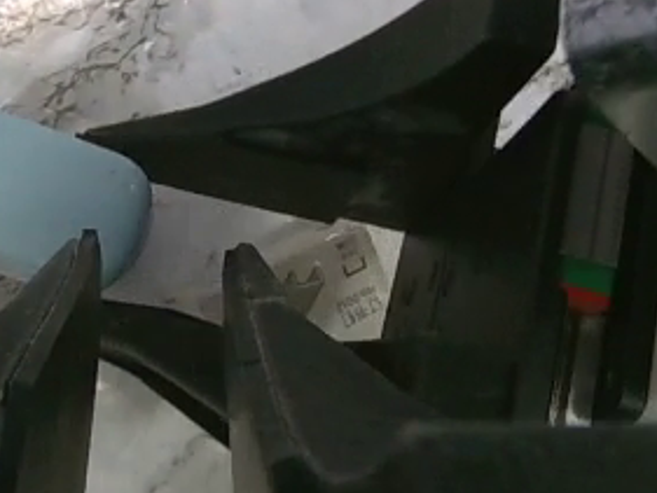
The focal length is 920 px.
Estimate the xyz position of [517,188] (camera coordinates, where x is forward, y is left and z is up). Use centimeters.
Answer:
(14.9, -2.9, 0.9)

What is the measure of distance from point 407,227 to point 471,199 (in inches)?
1.77

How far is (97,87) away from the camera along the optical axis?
23.6 centimetres

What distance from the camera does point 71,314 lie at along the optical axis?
11.4cm

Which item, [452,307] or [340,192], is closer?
[452,307]

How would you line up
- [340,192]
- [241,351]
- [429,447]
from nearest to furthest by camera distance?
[429,447] < [241,351] < [340,192]

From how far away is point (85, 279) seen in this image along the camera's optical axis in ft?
0.417

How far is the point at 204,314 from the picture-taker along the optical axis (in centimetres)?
25.3

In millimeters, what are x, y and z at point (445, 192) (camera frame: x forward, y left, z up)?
(191, -23, 11)

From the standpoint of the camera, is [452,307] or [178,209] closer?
[452,307]

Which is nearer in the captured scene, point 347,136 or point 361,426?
point 361,426

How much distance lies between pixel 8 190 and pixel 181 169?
42mm

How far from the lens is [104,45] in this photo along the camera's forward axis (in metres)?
0.236

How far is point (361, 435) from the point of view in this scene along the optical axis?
7.7 centimetres

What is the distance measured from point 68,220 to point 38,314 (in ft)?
0.243

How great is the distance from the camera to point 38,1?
22.7cm

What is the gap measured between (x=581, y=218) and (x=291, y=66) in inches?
5.66

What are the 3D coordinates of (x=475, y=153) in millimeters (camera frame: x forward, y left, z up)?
(172, -26, 17)

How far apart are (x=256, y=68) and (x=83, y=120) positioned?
0.054 metres

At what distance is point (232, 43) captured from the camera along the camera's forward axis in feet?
0.839

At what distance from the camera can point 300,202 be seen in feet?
0.689

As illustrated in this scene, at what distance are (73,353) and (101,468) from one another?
0.437 feet

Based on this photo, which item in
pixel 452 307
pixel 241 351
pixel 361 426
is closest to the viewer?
pixel 361 426
